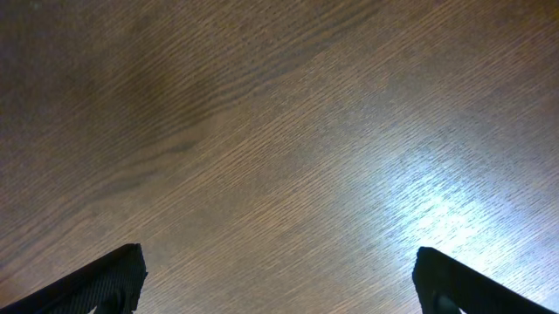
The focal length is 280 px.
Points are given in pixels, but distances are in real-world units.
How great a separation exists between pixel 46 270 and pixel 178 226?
0.12 m

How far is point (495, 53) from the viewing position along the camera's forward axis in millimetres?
210

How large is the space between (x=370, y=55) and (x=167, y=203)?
192 millimetres

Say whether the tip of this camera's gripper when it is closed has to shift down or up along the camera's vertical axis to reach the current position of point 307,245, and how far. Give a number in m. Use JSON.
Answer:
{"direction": "down", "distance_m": 0.038}

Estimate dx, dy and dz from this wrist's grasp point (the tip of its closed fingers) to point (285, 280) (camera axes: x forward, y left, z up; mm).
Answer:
(141, -7, -69)

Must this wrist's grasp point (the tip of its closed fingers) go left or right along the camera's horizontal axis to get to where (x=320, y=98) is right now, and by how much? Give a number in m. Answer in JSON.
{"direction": "right", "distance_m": 0.033}

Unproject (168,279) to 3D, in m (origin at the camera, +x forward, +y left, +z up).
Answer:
(0.233, 0.090, -0.102)

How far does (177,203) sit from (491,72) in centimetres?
26.1

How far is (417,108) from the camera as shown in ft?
0.71

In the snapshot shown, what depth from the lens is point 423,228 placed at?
23.1 cm

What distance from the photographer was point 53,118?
21.0cm

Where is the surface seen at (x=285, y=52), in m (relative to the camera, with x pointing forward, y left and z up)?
(0.206, -0.006, 0.075)

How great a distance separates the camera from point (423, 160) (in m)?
0.22

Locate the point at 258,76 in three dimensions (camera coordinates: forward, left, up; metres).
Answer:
(0.208, 0.014, 0.059)

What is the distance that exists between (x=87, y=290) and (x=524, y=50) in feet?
0.96

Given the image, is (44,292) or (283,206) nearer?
(44,292)

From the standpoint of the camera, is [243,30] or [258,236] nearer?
[243,30]

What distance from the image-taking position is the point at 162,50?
204mm

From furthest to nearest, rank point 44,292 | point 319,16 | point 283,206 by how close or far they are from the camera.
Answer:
point 283,206 > point 319,16 > point 44,292

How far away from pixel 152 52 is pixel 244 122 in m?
0.08

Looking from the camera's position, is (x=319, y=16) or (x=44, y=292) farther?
(x=319, y=16)

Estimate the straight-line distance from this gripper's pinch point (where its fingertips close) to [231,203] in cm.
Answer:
13.4

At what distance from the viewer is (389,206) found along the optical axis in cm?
22.7

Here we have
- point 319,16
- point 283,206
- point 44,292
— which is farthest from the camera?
point 283,206

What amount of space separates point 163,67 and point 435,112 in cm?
20.7

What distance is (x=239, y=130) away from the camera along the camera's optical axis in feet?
0.70

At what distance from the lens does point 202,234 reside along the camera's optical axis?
0.23 meters
